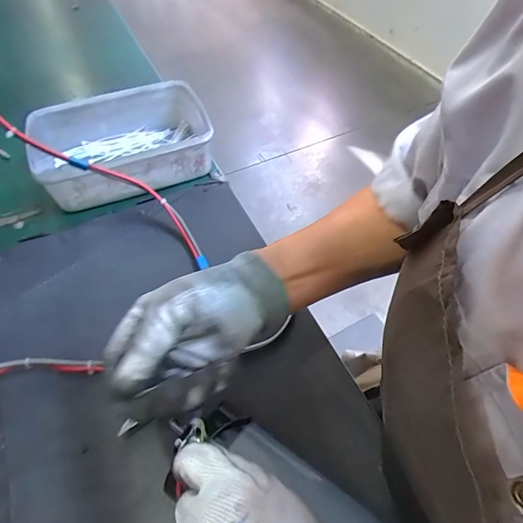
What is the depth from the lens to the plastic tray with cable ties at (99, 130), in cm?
51.8
